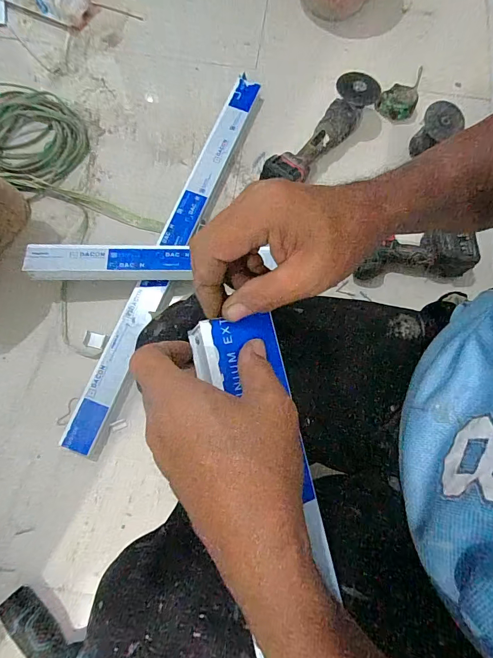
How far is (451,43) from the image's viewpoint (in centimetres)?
96.9

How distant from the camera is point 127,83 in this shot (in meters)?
0.905

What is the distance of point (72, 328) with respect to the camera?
0.737m

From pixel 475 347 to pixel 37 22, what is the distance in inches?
48.89

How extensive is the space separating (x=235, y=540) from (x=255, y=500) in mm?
22

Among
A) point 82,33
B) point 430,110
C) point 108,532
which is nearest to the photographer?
point 108,532

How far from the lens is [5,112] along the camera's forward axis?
823 millimetres

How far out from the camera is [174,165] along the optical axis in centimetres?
84.4

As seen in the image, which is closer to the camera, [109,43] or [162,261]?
[162,261]

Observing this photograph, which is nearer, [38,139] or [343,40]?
[38,139]

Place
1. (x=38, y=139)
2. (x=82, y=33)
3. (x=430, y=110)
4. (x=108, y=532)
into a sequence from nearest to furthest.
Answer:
(x=108, y=532) → (x=430, y=110) → (x=38, y=139) → (x=82, y=33)

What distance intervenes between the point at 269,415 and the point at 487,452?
13.8 centimetres

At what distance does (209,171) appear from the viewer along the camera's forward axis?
81.3 centimetres

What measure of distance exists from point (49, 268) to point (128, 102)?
1.611ft

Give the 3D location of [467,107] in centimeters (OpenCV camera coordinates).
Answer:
(56.7, -56.7, 92.9)

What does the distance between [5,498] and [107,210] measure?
613mm

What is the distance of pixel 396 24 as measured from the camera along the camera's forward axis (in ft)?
3.118

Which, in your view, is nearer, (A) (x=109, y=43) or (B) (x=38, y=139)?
(B) (x=38, y=139)

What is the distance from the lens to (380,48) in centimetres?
98.3

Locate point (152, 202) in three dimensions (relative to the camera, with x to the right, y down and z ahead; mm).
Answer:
(-213, -286, 818)

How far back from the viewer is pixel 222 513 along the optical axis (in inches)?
7.18

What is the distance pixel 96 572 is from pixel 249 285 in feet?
2.169

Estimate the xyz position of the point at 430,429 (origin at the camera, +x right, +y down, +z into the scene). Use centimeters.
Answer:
(14.1, 7.7, 27.9)
